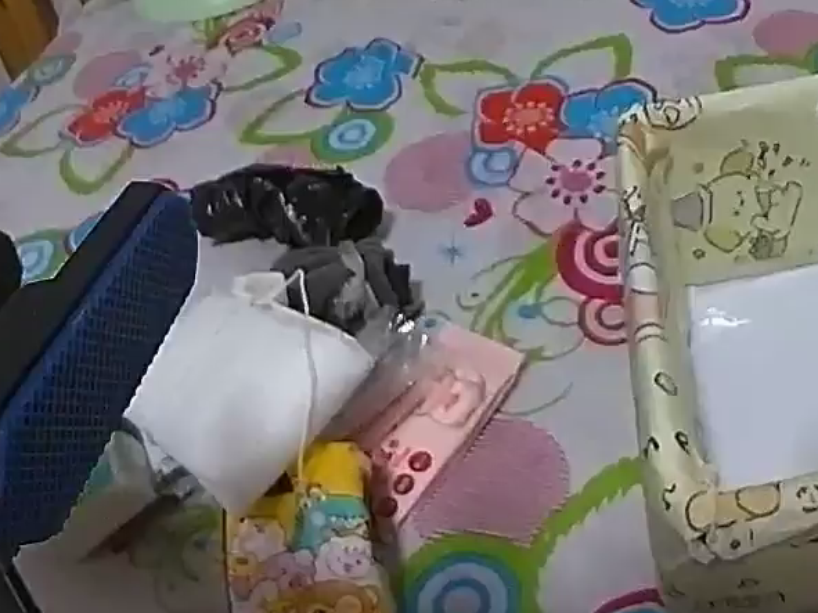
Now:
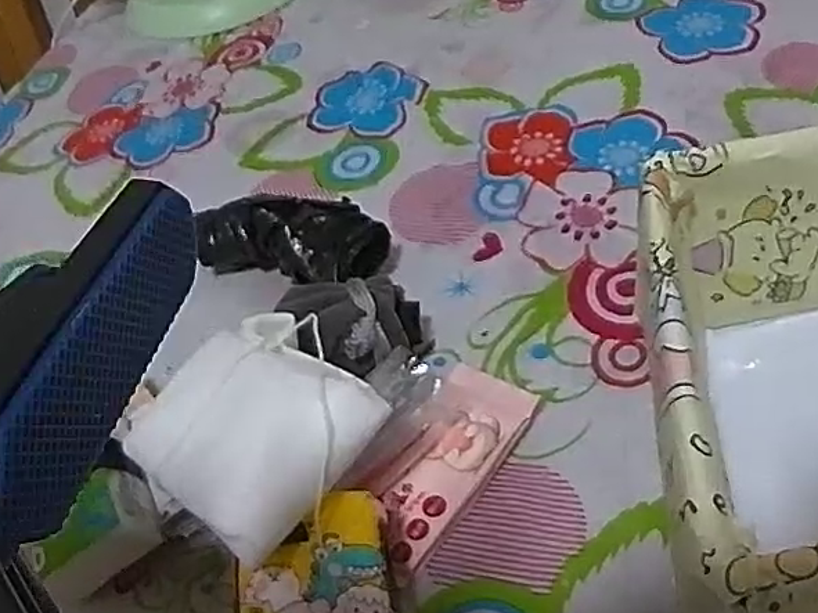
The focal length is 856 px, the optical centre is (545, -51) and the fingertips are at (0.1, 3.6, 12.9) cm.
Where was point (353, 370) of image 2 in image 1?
[341, 326]
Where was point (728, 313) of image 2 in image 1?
[711, 270]
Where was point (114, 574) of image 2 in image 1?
[109, 533]
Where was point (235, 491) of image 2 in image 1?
[224, 444]
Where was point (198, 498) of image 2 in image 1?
[188, 451]
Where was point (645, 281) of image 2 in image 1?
[625, 237]
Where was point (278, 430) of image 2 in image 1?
[266, 383]
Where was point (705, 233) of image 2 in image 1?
[683, 186]
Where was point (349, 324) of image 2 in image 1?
[339, 284]
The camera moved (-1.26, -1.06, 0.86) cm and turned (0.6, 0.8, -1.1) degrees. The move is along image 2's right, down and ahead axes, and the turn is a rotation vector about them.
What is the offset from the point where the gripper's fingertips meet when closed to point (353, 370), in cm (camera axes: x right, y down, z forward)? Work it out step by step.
Same point in image 1: (341, 326)
Lens distortion: too large to triangulate
Depth ≈ 29.4 cm
Right of the camera ≈ -7.3 cm
Down from the camera ≈ 16.1 cm
Offset = (right, down, depth) − fingertips = (-7.3, 16.1, 29.4) − (0.1, 3.6, 12.9) = (-7.4, 12.5, 16.5) cm
Would closing now pinch that exact spot? no
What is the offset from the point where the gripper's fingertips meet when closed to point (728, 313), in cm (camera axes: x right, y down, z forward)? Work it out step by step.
Same point in image 1: (711, 270)
Lens distortion: too large to triangulate
Depth ≈ 29.6 cm
Right of the camera ≈ 6.9 cm
Down from the camera ≈ 13.7 cm
Offset = (right, down, depth) − fingertips = (6.9, 13.7, 29.6) − (0.1, 3.6, 12.9) = (6.8, 10.1, 16.7) cm
Would closing now pinch that exact spot? no
